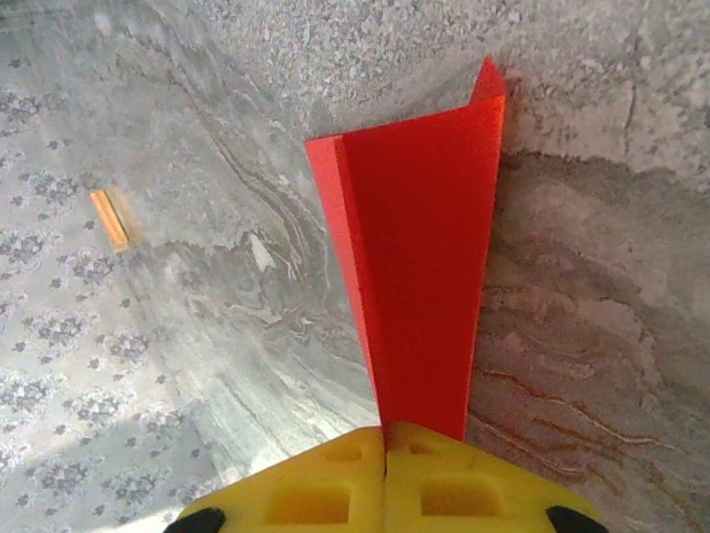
Tell me which of the point at <335, 4> and the point at <18, 158> sits nearer to the lens. -> The point at <335, 4>
Tell me which of the point at <210, 336> and the point at <410, 131> sits nearer to the lens. -> The point at <410, 131>
Tell me which of the point at <54, 382> and the point at <320, 23> sits nearer to the lens. -> The point at <320, 23>
Is the camera more than 200 mm away from the point at <500, 14>? -> No
